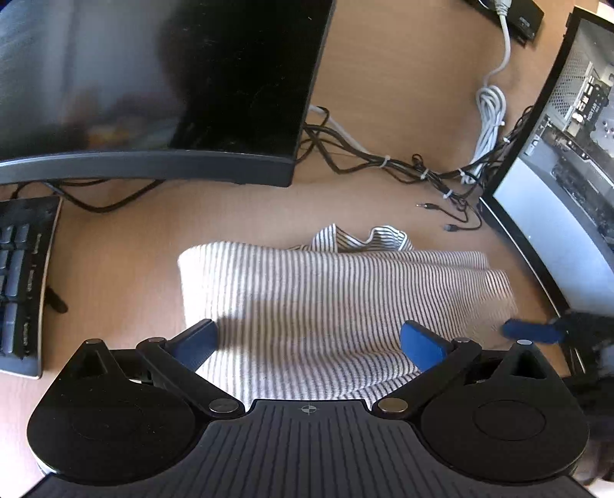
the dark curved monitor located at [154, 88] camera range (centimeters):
11.1
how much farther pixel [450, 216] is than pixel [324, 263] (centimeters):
19.2
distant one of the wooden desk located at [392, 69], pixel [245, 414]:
wooden desk located at [392, 69]
